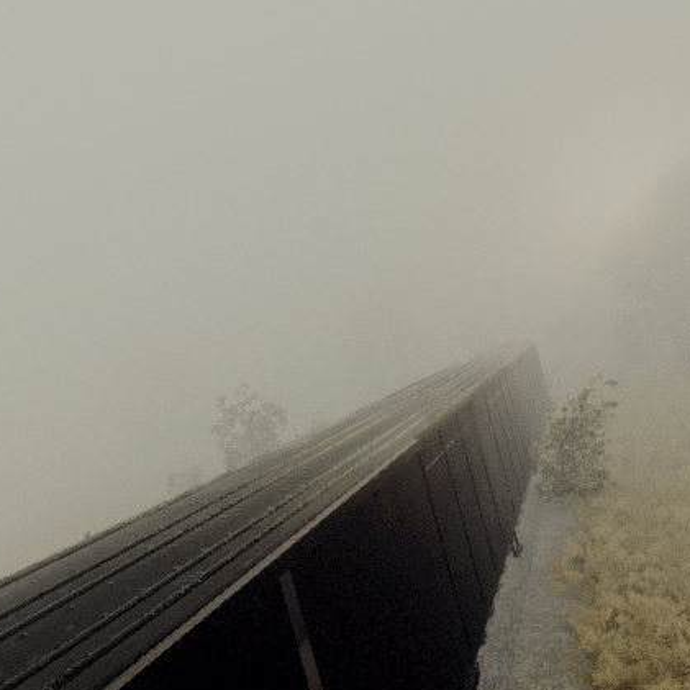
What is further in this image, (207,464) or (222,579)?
(207,464)

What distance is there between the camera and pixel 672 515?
47.5 feet

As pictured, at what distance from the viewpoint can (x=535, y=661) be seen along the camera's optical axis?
367 inches

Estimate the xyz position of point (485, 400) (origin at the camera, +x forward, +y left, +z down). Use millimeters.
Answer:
(13112, -3526, 1494)

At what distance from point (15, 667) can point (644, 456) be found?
890 inches

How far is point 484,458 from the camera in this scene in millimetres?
11562

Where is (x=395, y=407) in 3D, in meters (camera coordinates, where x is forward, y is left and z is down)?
(10.62, -1.02, 1.34)

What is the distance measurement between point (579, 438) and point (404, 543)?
12091 mm

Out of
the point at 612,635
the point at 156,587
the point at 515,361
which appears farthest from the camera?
the point at 515,361

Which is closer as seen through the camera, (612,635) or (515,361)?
(612,635)

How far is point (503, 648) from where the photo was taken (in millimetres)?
9815

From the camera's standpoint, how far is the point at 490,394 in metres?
14.0

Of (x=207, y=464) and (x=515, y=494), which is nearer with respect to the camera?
(x=515, y=494)

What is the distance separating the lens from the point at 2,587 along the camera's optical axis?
4.19 metres

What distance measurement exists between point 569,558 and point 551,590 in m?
1.55

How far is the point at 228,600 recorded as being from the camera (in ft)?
11.0

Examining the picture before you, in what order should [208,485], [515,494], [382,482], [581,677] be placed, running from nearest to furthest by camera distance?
[382,482], [208,485], [581,677], [515,494]
